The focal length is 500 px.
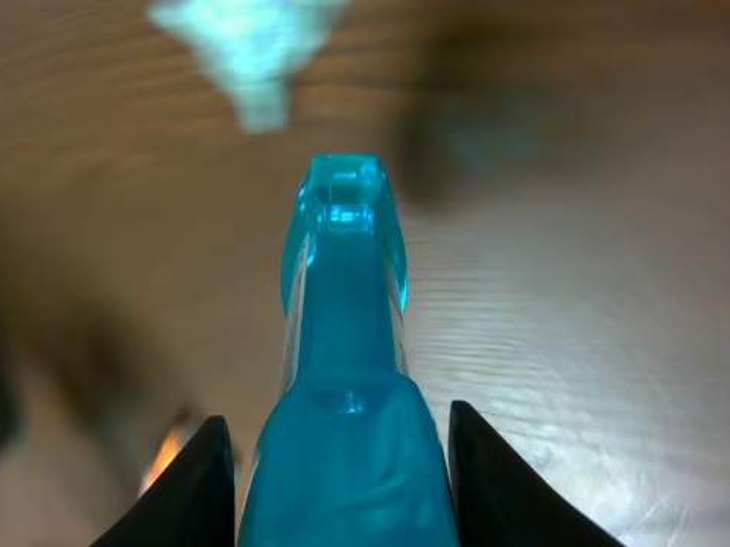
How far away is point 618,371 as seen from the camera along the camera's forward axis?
22.8 cm

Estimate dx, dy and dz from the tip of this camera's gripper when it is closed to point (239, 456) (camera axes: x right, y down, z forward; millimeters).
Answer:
(-80, 93, 242)

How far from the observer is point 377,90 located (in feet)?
0.765

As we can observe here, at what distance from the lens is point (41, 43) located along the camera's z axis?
0.304 m

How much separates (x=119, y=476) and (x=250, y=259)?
0.253 m

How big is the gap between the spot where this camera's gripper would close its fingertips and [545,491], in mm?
44

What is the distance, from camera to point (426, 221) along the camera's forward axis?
241 mm

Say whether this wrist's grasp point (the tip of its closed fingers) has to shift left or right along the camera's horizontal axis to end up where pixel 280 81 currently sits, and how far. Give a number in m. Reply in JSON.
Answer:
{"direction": "left", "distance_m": 0.036}

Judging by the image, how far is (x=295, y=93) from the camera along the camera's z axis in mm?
248

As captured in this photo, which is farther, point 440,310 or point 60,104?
point 60,104

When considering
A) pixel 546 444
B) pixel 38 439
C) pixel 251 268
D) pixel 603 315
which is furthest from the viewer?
pixel 38 439

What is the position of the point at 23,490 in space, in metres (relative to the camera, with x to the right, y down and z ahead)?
(-0.348, 0.221, 0.474)

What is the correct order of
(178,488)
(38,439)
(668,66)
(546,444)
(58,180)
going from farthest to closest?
(38,439) > (58,180) > (546,444) > (668,66) > (178,488)

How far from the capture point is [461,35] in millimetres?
214

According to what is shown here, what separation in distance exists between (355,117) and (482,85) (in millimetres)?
61

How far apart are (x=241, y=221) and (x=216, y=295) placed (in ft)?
0.177

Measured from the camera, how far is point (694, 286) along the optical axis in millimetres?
208

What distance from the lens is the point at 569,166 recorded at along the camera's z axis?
21.3 cm

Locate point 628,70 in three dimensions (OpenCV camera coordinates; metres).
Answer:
(0.101, -0.078, 0.196)

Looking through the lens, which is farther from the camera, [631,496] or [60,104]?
[60,104]

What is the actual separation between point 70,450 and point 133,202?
0.256m

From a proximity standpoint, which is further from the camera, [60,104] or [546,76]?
[60,104]

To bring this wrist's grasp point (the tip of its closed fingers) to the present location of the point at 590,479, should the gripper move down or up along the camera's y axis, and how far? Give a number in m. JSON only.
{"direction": "down", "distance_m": 0.065}

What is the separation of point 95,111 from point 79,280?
4.96 inches

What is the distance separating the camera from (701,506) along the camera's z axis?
0.755 feet

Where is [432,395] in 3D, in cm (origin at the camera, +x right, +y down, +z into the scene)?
(3.6, 6.5, 26.6)

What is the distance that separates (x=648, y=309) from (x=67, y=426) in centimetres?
44.1
